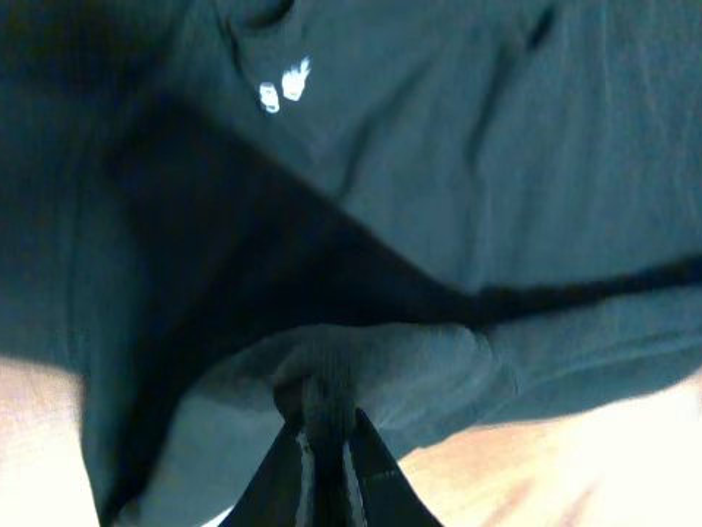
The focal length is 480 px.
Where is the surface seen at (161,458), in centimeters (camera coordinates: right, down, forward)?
(-8.0, 8.2, 19.4)

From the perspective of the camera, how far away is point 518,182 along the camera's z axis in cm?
30.9

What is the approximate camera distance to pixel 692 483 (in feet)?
1.181

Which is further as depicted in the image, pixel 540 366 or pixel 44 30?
pixel 540 366

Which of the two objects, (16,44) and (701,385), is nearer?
(16,44)

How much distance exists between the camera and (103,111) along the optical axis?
203mm

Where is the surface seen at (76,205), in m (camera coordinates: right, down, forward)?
(-0.118, -0.025, 0.198)

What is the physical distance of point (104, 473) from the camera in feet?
0.643

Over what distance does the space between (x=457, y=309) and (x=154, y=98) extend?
0.195 meters

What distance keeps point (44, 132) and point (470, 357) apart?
9.20 inches

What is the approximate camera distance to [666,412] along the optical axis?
1.159 ft

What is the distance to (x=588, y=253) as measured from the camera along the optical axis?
33.0 cm

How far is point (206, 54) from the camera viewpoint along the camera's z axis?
0.219 m

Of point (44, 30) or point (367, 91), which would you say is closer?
point (44, 30)

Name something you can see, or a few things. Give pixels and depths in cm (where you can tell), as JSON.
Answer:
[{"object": "logo", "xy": [285, 91], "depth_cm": 23.4}, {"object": "black T-shirt", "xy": [340, 359]}]

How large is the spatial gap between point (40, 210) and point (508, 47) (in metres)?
0.288

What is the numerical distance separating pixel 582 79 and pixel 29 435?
38.9cm

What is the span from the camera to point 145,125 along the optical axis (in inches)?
8.26
